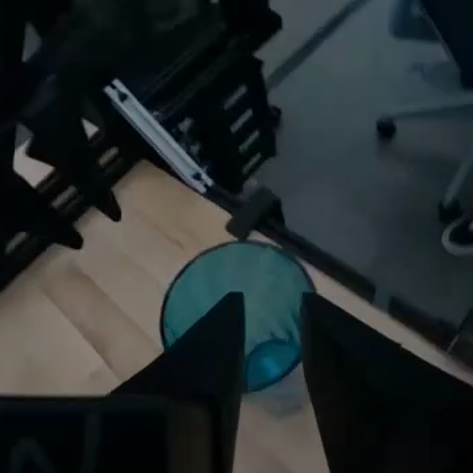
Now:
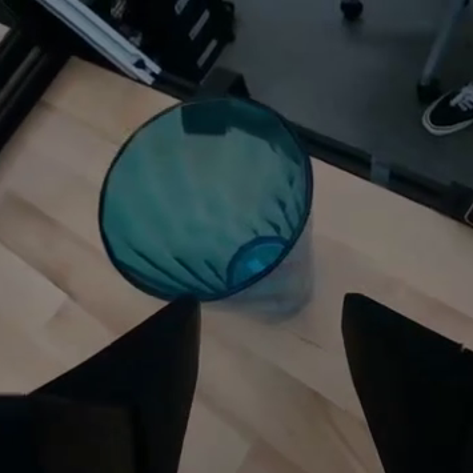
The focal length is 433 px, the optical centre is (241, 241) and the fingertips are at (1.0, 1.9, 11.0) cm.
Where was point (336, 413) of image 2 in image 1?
out of view
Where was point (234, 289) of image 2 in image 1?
[253, 388]
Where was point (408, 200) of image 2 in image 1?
[403, 325]
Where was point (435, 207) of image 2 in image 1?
[426, 335]
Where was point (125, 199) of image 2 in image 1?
[182, 305]
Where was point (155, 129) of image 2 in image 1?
[208, 258]
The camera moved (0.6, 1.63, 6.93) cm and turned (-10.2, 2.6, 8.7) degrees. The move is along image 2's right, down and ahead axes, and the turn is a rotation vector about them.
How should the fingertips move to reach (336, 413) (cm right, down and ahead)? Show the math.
In image 1: out of view, so can't triangulate
Depth by eye ≈ 27.7 cm
Right of the camera = (x − centre x) × depth / focal length = (336 − 241) × 27.7 / 433 = 6.1 cm
Down from the camera = (y − centre y) × depth / focal length = (413 − 241) × 27.7 / 433 = 11.0 cm
From the fingertips = (right, down, depth) − fingertips = (6.1, 11.0, 27.7) − (1.0, 1.9, 11.0) = (5.1, 9.1, 16.7) cm
Between the fingers? no
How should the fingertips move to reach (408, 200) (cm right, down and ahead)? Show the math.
In image 1: (403, 325)
Lens distortion: small
Corrected for the turn = (403, 325) rotated by (10.2, -2.6, -8.7) degrees = (384, 223)
Disparity in x = 384 − 408 = -24 px
Pixels from centre = 384 − 241 = 143 px
Depth = (focal length × move right − pixels from centre × move ahead) / disparity = (433 × 0.6 − 143 × 6.93) / (-24) = (259.8 − 990.99) / (-24) = -731.19 / (-24) = 30.5 cm
Right of the camera = (x − centre x) × depth / focal length = (408 − 241) × 30.5 / 433 = 11.8 cm
Down from the camera = (y − centre y) × depth / focal length = (200 − 241) × 30.5 / 433 = -2.9 cm
From the fingertips = (right, down, depth) − fingertips = (11.8, -2.9, 30.5) − (1.0, 1.9, 11.0) = (10.8, -4.8, 19.5) cm
Between the fingers? no
